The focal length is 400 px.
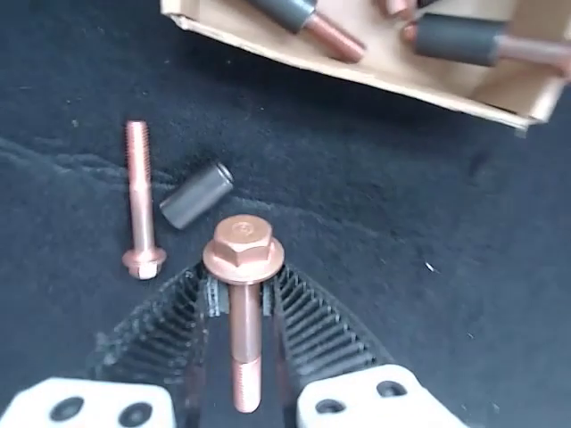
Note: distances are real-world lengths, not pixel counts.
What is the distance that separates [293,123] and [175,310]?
11.9 cm

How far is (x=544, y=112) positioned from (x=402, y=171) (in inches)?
2.52

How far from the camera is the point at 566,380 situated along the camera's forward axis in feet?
0.851

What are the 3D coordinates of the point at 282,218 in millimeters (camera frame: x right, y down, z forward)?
(-1, 3, 211)

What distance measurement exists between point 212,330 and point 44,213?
0.356ft

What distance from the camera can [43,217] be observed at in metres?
0.203

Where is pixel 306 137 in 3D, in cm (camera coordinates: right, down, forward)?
(1.1, -3.7, 19.6)

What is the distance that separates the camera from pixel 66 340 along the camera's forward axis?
0.230m

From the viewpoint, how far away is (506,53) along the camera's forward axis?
0.535 ft

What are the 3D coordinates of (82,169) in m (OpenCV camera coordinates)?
(-0.098, -0.021, 0.196)

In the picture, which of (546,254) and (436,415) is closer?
(436,415)

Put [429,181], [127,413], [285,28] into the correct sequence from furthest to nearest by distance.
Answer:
[429,181], [285,28], [127,413]

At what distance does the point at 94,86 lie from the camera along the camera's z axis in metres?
0.182

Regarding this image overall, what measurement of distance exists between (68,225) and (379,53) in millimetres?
174

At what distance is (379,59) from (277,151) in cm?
6.3

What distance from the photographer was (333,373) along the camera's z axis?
84 mm

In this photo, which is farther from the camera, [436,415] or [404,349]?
[404,349]

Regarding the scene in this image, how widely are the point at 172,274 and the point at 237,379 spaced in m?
0.092

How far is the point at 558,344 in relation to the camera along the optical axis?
24.9 centimetres

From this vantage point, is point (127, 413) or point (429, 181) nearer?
point (127, 413)

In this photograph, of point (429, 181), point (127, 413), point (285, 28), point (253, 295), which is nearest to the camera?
point (127, 413)

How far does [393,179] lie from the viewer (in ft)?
0.676

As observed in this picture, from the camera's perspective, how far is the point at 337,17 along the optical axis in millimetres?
177
